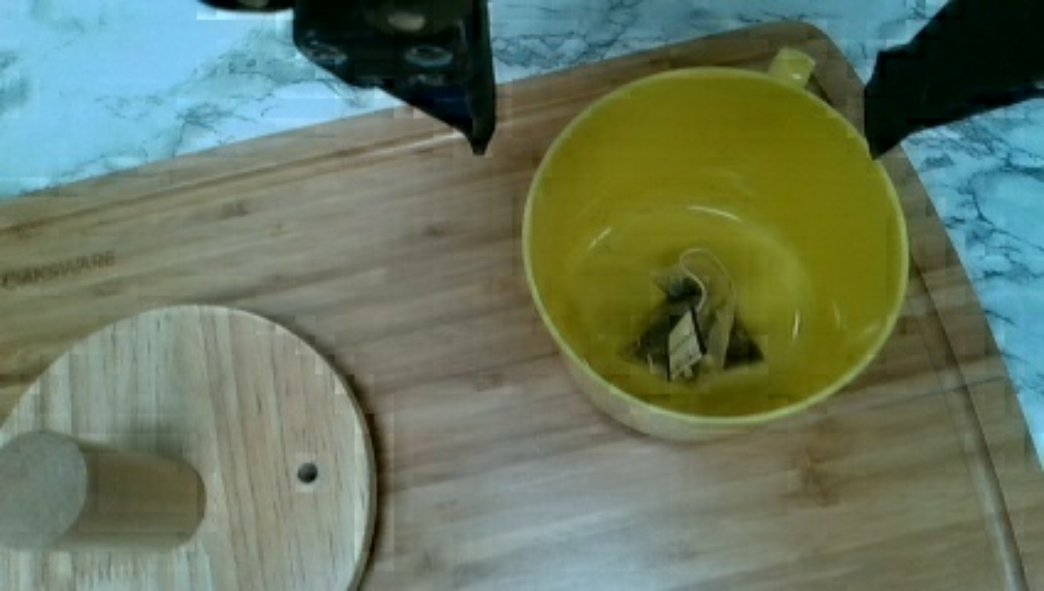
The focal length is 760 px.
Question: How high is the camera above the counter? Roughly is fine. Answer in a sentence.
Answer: The camera is at 12 in.

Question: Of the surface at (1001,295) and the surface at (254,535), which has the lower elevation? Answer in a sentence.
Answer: The surface at (1001,295) is lower.

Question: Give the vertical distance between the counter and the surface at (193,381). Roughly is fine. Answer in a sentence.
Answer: Its height is 2 in.

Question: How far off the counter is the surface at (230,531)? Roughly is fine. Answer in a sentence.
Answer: Its height is 2 in.

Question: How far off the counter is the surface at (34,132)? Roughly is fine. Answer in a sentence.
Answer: It's 0 in up.

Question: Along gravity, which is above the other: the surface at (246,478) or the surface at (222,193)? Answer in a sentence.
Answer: It's the surface at (246,478).

